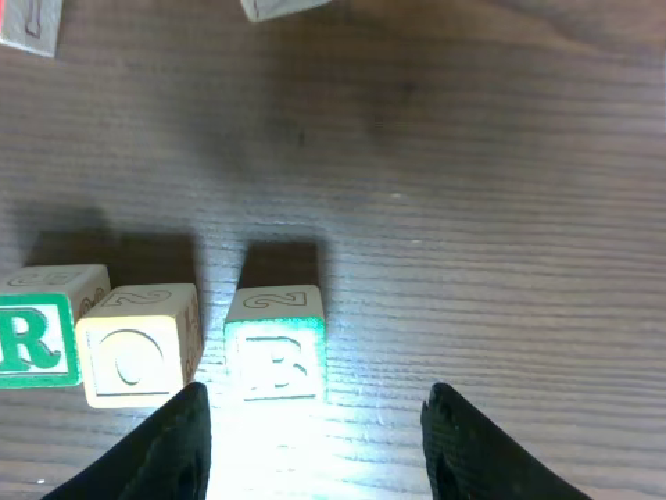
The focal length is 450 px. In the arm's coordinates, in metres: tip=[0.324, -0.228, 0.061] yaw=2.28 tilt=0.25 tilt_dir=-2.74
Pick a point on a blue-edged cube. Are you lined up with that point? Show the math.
Blue-edged cube: at (274, 328)
Where the gripper would land: (299, 337)
Gap right in the image ≈ -0.007 m
Gap up in the image ≈ 0.002 m
Image right, in the arm's axes = (cos(yaw), sin(yaw)) = (cos(2.28), sin(2.28)) = (-0.651, 0.759)
Image up, in the arm's axes = (-sin(yaw), cos(yaw)) = (-0.759, -0.651)
Move = gap right × image right + gap up × image up = -0.007 × (-0.651, 0.759) + 0.002 × (-0.759, -0.651) = (0.003, -0.007) m
New position = tip + move = (0.324, -0.228) + (0.003, -0.007) = (0.327, -0.235) m
Distance to move = √(0.003² + (-0.007)²) = 0.008 m
Lined up (within 0.02 m)? 0.008 < 0.02, so yes
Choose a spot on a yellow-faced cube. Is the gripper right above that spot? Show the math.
Yellow-faced cube: at (138, 332)
Where the gripper would land: (299, 337)
Gap right in the image ≈ -0.046 m
Gap up in the image ≈ 0.001 m
Image right, in the arm's axes = (cos(yaw), sin(yaw)) = (cos(2.28), sin(2.28)) = (-0.651, 0.759)
Image up, in the arm's axes = (-sin(yaw), cos(yaw)) = (-0.759, -0.651)
Move = gap right × image right + gap up × image up = -0.046 × (-0.651, 0.759) + 0.001 × (-0.759, -0.651) = (0.029, -0.036) m
New position = tip + move = (0.324, -0.228) + (0.029, -0.036) = (0.353, -0.264) m
Distance to move = √(0.029² + (-0.036)²) = 0.046 m
Lined up (within 0.02 m)? 0.046 ≥ 0.02, so no
